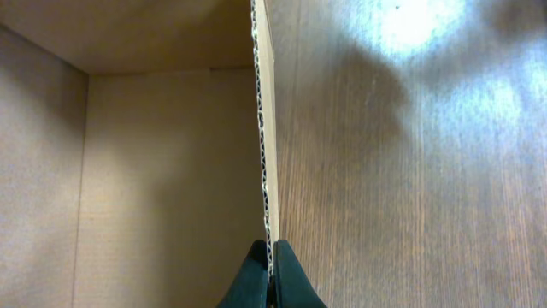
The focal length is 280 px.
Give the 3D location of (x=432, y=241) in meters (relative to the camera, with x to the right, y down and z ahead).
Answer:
(0.118, 0.065, 0.206)

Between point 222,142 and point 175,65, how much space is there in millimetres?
71

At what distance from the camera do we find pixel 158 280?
0.205 m

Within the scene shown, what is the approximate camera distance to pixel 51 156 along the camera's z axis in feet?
0.652

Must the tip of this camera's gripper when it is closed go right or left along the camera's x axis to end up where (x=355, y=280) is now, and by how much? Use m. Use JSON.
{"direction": "right", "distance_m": 0.061}

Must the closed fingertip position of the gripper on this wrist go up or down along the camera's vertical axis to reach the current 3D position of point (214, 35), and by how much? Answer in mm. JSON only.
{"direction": "up", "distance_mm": 112}

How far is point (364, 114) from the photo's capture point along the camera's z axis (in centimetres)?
22.1

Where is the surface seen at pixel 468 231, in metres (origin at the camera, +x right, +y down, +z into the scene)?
(0.146, 0.058, 0.207)

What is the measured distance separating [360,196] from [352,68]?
0.104 metres

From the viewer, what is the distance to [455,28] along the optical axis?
0.232m

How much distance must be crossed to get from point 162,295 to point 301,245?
0.357 feet

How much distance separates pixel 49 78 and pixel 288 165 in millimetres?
187

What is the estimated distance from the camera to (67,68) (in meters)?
0.214

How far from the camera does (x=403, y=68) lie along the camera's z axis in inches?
8.92

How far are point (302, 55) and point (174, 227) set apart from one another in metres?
0.170

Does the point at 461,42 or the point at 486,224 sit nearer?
the point at 486,224

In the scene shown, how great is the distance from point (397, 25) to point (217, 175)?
0.195 meters

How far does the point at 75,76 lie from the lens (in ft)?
0.722

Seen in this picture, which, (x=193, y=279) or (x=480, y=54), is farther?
(x=480, y=54)

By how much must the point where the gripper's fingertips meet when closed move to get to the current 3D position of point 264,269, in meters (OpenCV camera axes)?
(-0.002, -0.004, -0.023)

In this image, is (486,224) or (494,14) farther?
(494,14)

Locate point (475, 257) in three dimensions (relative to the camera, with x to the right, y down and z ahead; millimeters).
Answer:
(149, 76, 204)

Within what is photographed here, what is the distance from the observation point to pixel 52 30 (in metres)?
0.176

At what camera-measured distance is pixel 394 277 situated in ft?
0.662

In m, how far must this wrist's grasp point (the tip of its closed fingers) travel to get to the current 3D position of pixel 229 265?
0.124
